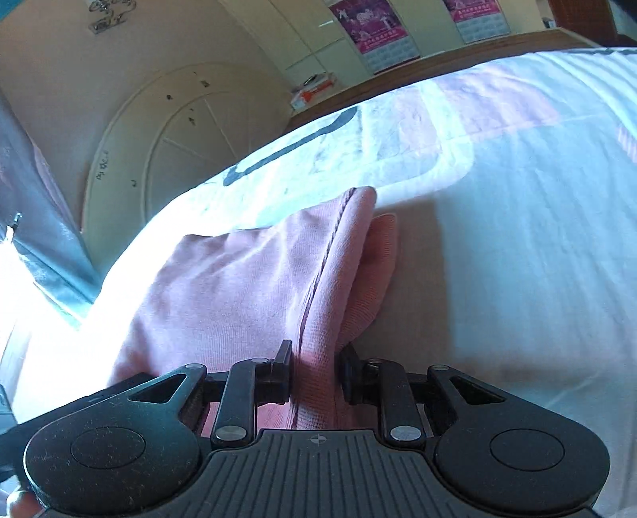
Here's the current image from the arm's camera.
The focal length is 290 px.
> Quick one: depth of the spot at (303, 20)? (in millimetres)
roughly 1563 millimetres
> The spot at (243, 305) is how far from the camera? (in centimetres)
roughly 18.1 centimetres
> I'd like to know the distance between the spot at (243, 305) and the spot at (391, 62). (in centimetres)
roughly 230.1 centimetres
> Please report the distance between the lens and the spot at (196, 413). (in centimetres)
roughly 7.2 centimetres
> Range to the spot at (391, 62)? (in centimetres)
roughly 173.2 centimetres
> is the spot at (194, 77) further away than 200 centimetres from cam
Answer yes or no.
no
